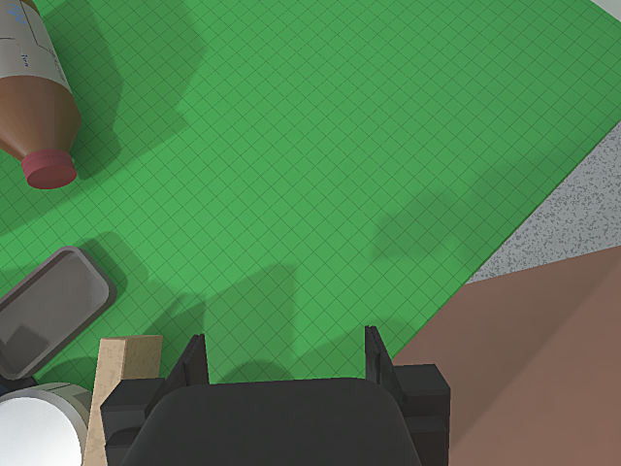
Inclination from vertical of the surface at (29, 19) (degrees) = 21°
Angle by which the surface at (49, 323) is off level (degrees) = 0°
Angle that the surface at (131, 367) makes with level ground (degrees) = 90°
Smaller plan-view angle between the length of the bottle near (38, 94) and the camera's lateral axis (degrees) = 63°
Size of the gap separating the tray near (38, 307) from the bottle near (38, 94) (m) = 0.04 m
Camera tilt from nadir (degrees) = 13°
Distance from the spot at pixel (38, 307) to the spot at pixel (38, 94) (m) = 0.15 m
